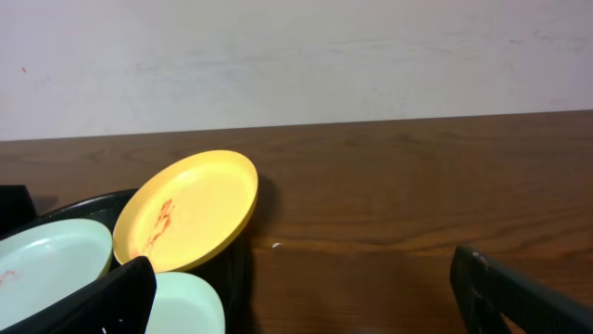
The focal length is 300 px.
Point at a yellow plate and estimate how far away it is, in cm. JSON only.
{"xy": [189, 208], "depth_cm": 37.7}
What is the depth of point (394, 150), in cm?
49.0
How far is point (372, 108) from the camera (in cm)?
58.4
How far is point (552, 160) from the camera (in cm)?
41.9
